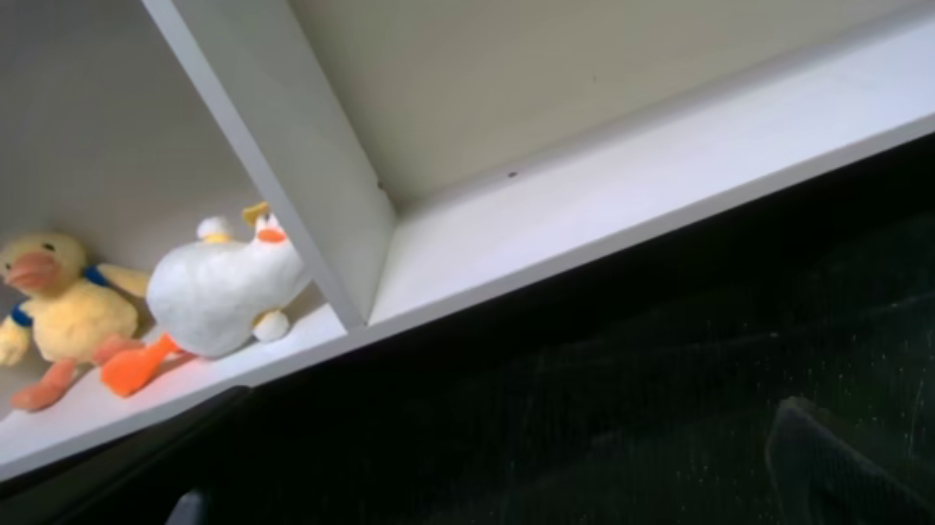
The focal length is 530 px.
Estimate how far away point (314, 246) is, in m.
0.30
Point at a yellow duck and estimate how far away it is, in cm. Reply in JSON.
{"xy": [77, 316], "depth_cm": 40.5}
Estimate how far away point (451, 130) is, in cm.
45.9
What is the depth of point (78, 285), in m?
0.42
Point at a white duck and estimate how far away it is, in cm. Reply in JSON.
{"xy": [225, 282], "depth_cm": 33.9}
